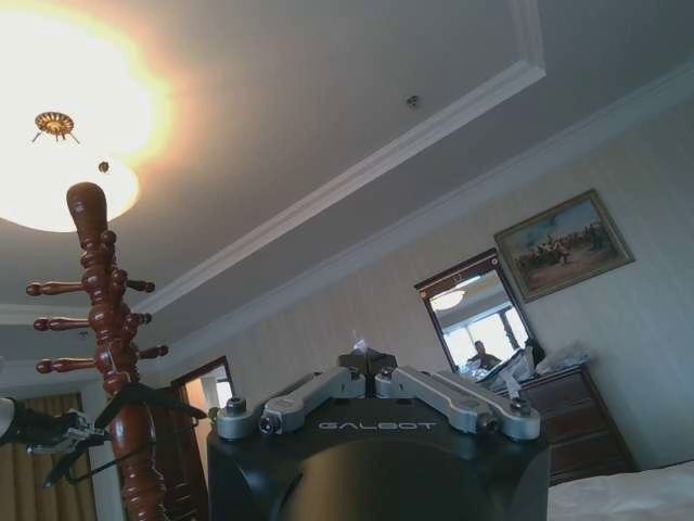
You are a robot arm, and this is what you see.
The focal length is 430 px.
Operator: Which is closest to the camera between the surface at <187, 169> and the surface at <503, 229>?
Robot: the surface at <187, 169>
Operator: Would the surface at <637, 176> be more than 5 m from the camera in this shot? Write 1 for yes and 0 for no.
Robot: 0
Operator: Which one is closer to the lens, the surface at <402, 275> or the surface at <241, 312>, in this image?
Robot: the surface at <402, 275>
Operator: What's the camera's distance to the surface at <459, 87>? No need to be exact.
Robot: 2.6 m
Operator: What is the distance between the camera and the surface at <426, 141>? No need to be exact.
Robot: 2.8 m
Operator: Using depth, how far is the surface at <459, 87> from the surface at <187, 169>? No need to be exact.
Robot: 1.7 m
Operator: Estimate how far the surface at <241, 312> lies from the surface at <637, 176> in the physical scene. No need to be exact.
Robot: 3.9 m
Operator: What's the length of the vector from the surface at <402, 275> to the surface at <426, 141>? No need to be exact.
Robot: 1.4 m
